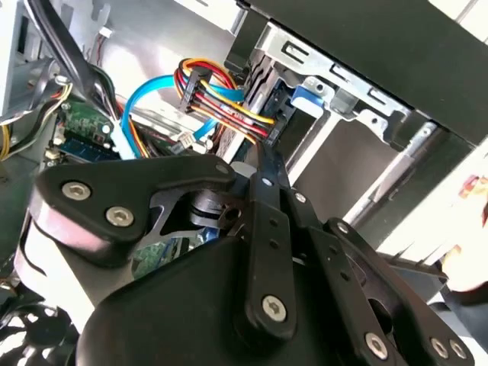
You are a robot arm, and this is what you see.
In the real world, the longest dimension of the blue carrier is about 18 mm.
